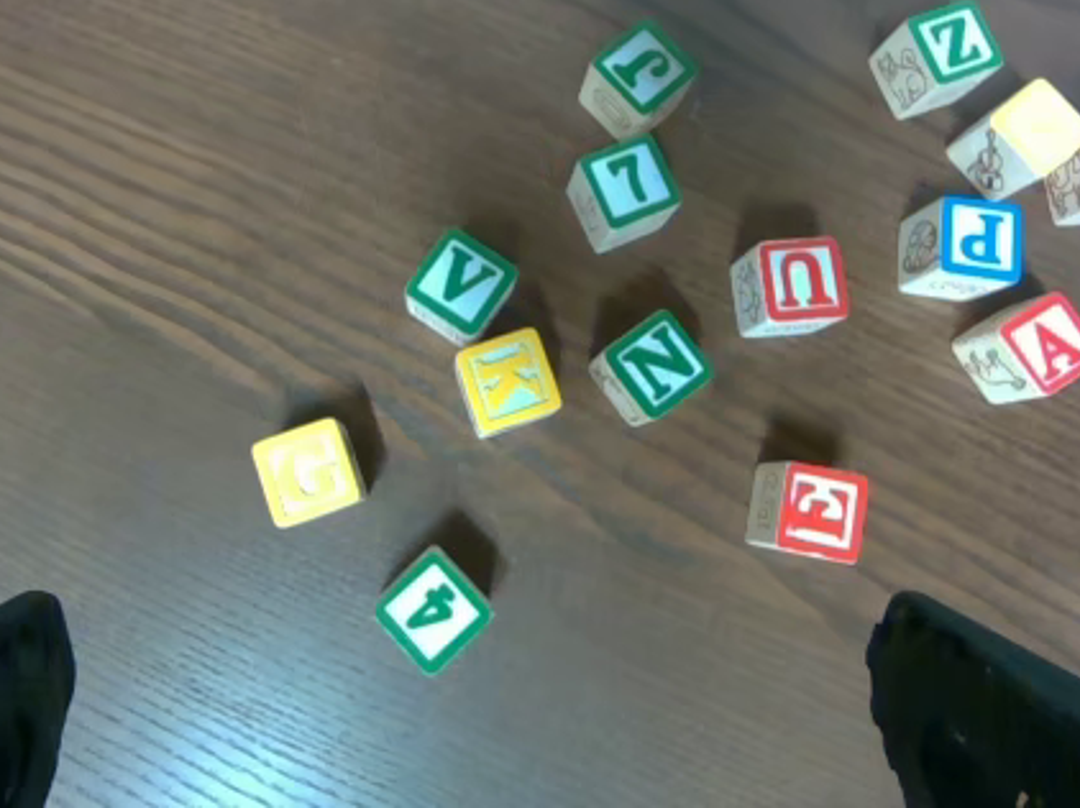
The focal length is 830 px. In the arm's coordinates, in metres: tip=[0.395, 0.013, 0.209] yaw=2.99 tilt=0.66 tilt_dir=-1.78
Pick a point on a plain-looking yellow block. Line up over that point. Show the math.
Plain-looking yellow block: at (300, 458)
Going straight down, the gripper lands at: (432, 559)
Offset right in the picture ≈ -0.045 m
Offset up in the picture ≈ 0.033 m
Picture right, in the arm's axes = (cos(yaw), sin(yaw)) = (cos(2.99), sin(2.99)) = (-0.989, 0.151)
Picture up, in the arm's axes = (-sin(yaw), cos(yaw)) = (-0.151, -0.989)
Move = offset right · picture right + offset up · picture up = -0.045 · (-0.989, 0.151) + 0.033 · (-0.151, -0.989) = (0.040, -0.039) m
Target = tip + move = (0.395, 0.013) + (0.040, -0.039) = (0.435, -0.026) m
Length of the move = √(0.040² + (-0.039)²) = 0.056 m
Lined up to begin with (within 0.02 m)? 0.056 ≥ 0.02, so no
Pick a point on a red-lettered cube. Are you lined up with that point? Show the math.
Red-lettered cube: at (807, 512)
Going straight down, the gripper lands at: (432, 559)
Offset right in the picture ≈ 0.127 m
Offset up in the picture ≈ 0.016 m
Picture right, in the arm's axes = (cos(yaw), sin(yaw)) = (cos(2.99), sin(2.99)) = (-0.989, 0.151)
Picture up, in the arm's axes = (-sin(yaw), cos(yaw)) = (-0.151, -0.989)
Move = offset right · picture right + offset up · picture up = 0.127 · (-0.989, 0.151) + 0.016 · (-0.151, -0.989) = (-0.128, 0.003) m
Target = tip + move = (0.395, 0.013) + (-0.128, 0.003) = (0.267, 0.016) m
Length of the move = √((-0.128)² + 0.003²) = 0.128 m
Lined up (within 0.02 m)? 0.128 ≥ 0.02, so no
